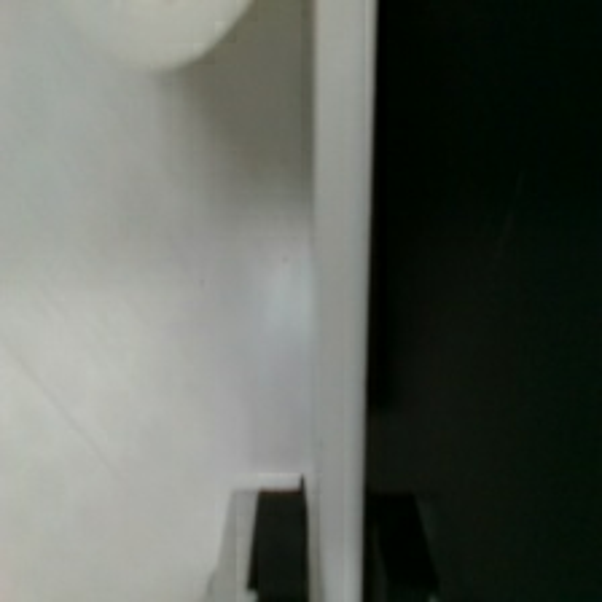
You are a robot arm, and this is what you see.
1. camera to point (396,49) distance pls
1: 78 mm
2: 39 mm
1: 78 mm
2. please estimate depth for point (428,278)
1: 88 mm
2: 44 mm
1: 88 mm
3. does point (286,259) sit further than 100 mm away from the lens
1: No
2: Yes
1: No
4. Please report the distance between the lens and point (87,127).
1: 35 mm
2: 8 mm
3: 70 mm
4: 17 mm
3: 70 mm
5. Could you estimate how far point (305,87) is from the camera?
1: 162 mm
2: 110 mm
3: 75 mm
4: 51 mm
3: 75 mm
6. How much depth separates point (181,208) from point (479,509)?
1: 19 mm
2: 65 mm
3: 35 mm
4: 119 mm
3: 35 mm
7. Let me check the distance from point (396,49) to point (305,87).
17 mm
